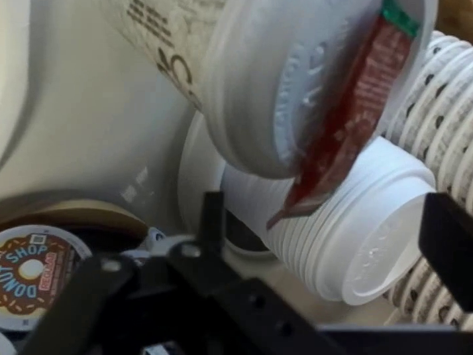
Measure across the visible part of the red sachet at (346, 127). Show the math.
Real span ~ 7.5 cm
Endpoints: (302, 215), (406, 12)
Span in pixels = sqrt((406 - 302)**2 + (215 - 12)**2) = 228 px
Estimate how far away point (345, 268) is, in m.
0.238
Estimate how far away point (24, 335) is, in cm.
18.2
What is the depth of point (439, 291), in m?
0.288
